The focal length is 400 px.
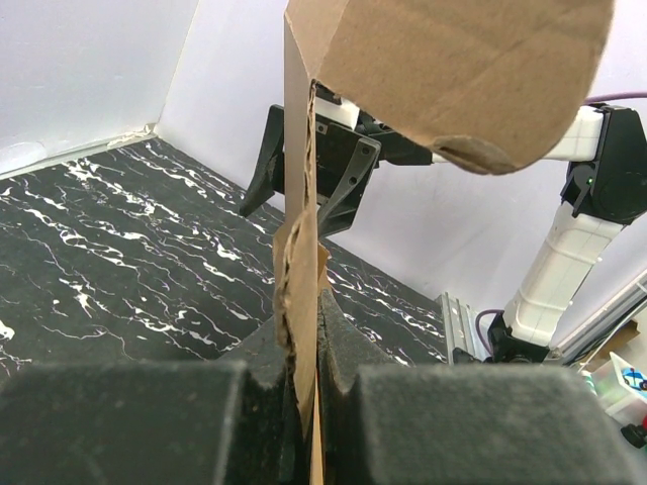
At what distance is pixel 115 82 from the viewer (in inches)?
26.94

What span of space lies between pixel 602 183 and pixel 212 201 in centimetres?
59.0

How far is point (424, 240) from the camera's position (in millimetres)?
851

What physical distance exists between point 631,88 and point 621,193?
376mm

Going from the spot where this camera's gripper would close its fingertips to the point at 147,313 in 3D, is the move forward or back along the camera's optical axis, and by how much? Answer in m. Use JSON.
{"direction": "forward", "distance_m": 0.309}

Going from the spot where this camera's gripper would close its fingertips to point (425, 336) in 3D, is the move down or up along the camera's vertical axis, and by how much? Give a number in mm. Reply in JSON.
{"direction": "down", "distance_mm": 147}

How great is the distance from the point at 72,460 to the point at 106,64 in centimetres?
75.9

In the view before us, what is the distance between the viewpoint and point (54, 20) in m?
0.512

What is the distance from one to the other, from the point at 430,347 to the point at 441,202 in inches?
11.66

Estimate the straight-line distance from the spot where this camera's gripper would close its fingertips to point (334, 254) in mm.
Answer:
648

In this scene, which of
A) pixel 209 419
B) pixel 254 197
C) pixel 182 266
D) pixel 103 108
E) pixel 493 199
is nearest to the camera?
pixel 209 419

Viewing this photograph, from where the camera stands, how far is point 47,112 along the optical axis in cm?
58.0

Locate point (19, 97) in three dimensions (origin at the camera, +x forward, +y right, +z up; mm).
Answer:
(524, -397, 198)

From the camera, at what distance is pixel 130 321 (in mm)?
439

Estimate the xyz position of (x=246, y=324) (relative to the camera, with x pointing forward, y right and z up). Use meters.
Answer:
(0.522, -0.092, -0.105)

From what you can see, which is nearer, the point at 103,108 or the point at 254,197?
the point at 254,197

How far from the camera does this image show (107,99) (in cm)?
68.8

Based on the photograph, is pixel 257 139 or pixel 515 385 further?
pixel 257 139

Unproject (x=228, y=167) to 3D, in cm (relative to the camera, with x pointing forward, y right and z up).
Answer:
(86.9, -19.1, 17.1)

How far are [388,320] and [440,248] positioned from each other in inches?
9.57

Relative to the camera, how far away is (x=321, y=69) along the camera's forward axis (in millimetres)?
62

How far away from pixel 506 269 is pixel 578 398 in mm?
898

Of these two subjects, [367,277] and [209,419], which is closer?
[209,419]

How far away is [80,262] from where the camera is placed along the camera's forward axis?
47.0 cm

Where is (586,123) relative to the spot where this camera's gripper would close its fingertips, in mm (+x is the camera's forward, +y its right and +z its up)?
(270, 292, 149)

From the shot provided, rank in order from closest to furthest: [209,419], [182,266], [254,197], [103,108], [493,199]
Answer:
[209,419] → [254,197] → [182,266] → [103,108] → [493,199]

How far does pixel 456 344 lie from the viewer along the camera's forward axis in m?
0.743
